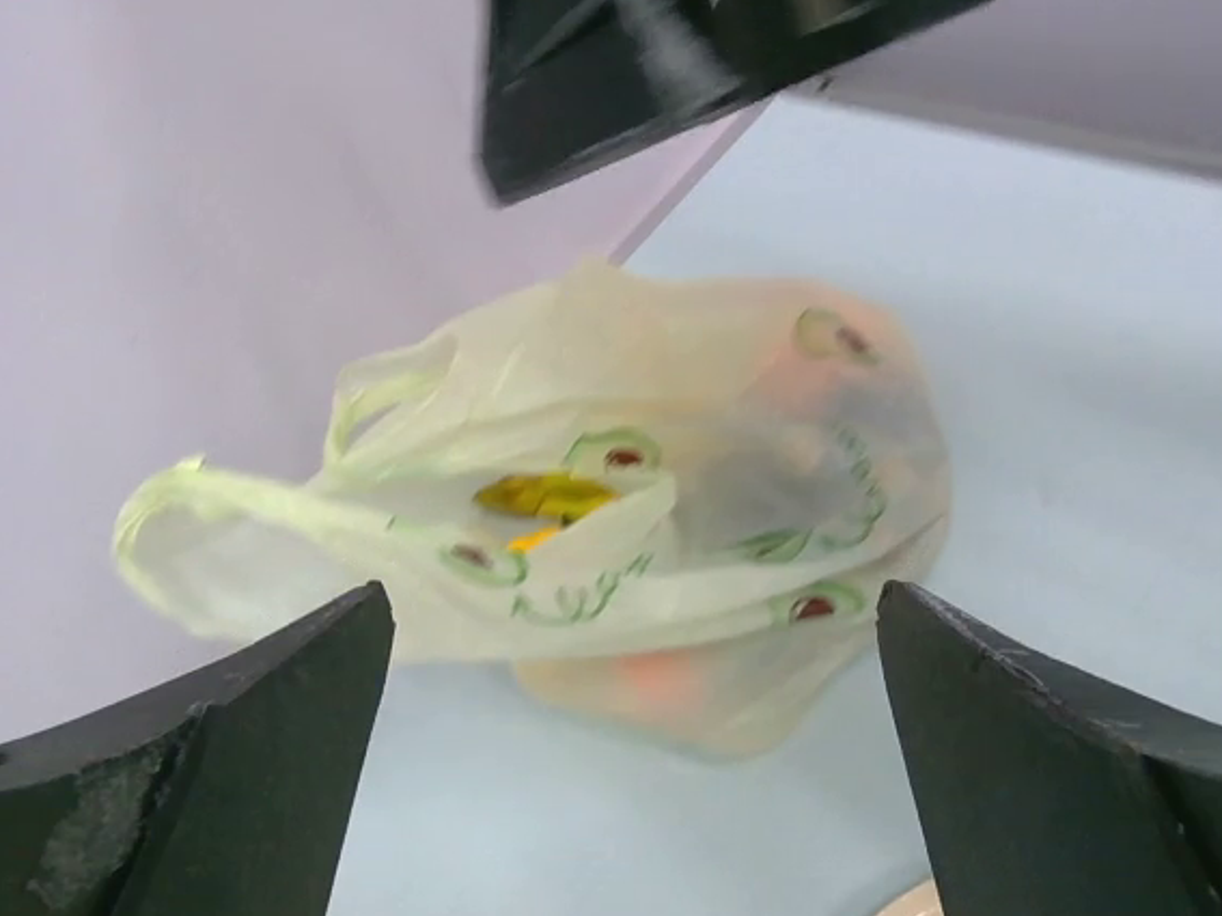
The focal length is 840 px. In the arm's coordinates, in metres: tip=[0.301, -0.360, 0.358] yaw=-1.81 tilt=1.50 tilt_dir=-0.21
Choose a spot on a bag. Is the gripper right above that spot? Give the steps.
Bag: at (723, 449)
Going straight down, the gripper lands at: (879, 895)
Error right in the picture ≈ -0.038 m
Error up in the picture ≈ 0.216 m
Picture right, in the arm's axes = (cos(yaw), sin(yaw)) = (cos(-1.81), sin(-1.81)) = (-0.237, -0.972)
Picture up, in the arm's axes = (-sin(yaw), cos(yaw)) = (0.972, -0.237)
Move = error right × picture right + error up × picture up = -0.038 × (-0.237, -0.972) + 0.216 × (0.972, -0.237) = (0.219, -0.014) m
Goal = tip + move = (0.301, -0.360) + (0.219, -0.014) = (0.520, -0.374) m
Distance to move = √(0.219² + (-0.014)²) = 0.219 m
Lined up (within 0.02 m)? 0.219 ≥ 0.02, so no
